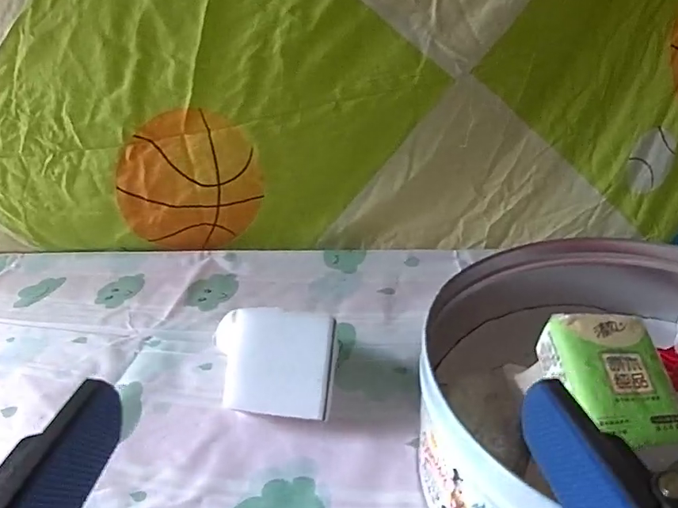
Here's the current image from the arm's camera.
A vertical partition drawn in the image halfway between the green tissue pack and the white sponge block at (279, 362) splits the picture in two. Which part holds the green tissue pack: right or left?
Right
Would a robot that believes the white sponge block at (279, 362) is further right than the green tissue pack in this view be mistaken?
Yes
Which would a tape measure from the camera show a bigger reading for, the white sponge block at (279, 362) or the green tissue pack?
The white sponge block
